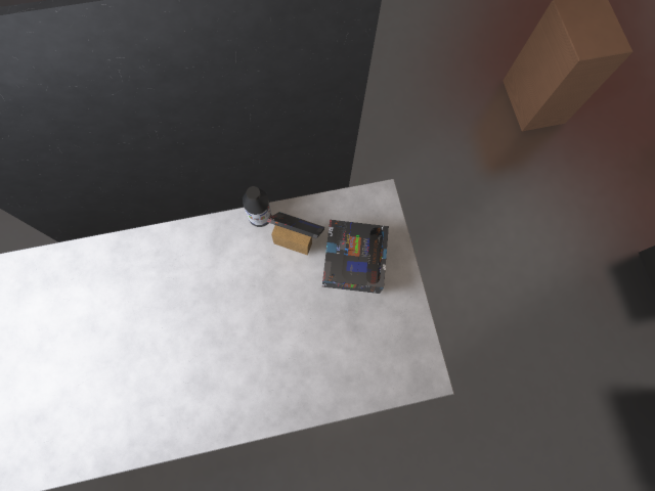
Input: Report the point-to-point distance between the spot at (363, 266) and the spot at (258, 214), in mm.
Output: 270
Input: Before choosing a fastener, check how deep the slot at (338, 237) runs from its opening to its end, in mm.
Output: 4
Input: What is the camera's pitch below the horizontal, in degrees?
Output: 73
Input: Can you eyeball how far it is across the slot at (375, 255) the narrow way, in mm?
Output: 32
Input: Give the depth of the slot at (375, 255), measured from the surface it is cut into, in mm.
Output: 53
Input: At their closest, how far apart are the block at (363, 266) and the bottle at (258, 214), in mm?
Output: 145
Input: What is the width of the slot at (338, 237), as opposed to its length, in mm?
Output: 18
